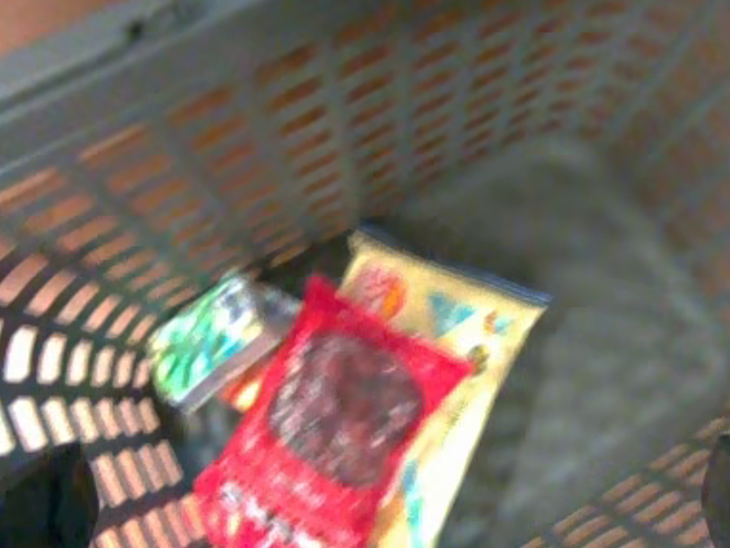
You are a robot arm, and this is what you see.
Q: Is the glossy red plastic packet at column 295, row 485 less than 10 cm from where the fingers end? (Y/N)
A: N
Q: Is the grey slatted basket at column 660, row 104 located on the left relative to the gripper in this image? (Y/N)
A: N
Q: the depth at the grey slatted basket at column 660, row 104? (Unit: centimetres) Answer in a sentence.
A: It's roughly 37.6 cm from the lens.
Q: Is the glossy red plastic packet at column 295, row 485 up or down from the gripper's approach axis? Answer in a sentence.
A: It's down.
